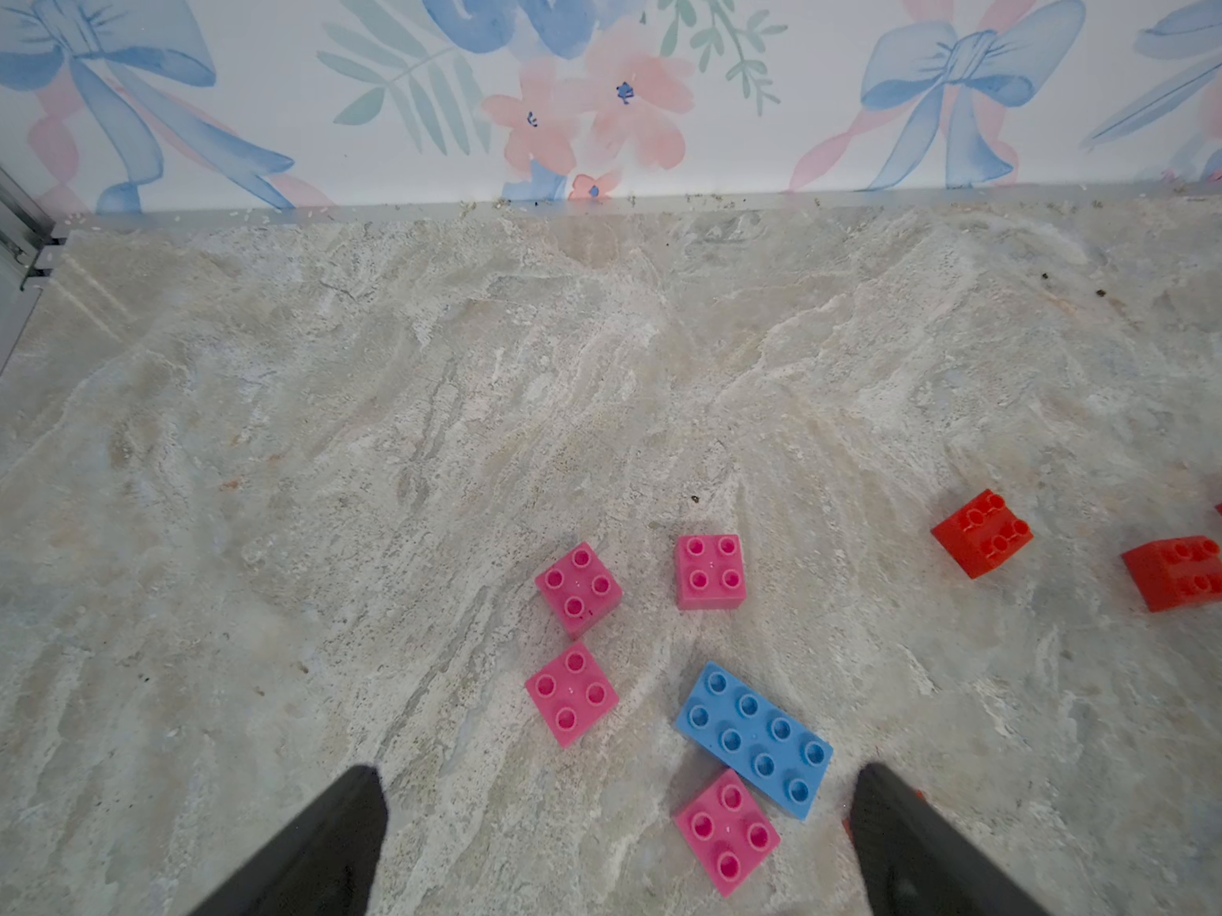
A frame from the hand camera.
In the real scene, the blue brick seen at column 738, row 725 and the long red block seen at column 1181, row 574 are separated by 24.8 cm, point to point.
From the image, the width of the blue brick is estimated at 3.2 cm.
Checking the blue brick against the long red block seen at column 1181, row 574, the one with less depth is the blue brick.
